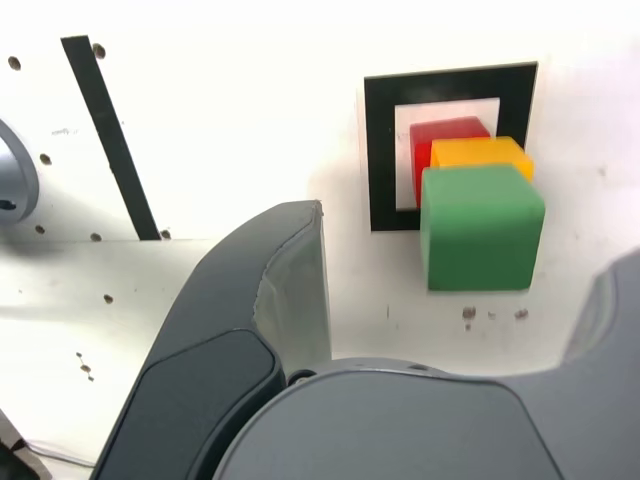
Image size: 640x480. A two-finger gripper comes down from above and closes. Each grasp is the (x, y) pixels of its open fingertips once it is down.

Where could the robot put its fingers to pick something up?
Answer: [[385, 228], [547, 233]]

